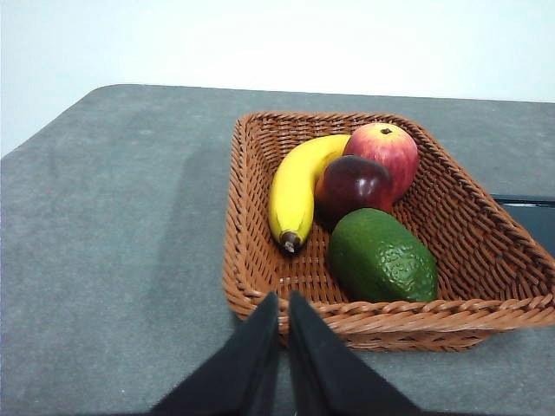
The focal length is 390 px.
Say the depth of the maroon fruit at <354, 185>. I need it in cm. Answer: 30.5
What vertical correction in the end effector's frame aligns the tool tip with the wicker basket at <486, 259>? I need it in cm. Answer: down: 5.6
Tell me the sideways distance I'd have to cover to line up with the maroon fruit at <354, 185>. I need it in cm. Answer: right: 5.4
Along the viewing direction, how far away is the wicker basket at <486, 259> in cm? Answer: 26.9
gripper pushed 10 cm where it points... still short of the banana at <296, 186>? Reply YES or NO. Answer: YES
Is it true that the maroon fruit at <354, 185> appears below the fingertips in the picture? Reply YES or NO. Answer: NO
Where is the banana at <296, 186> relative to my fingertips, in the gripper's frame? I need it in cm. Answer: right: 0.9 / down: 2.5 / forward: 20.2
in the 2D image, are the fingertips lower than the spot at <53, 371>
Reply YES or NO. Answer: NO
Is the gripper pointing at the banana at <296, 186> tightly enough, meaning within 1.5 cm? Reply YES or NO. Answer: NO
